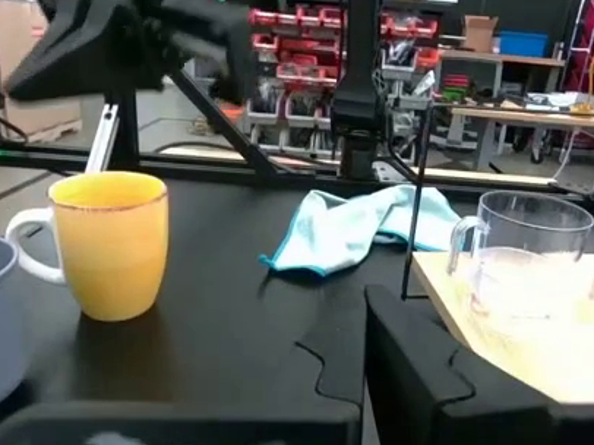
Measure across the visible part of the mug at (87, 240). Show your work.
Real size ≈ 11.1 cm
Edges: (87, 174), (87, 313)
Size in pixels = 313 - 174 = 139 px
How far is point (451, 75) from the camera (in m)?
2.620
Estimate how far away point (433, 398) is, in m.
0.060
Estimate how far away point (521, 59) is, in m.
3.544
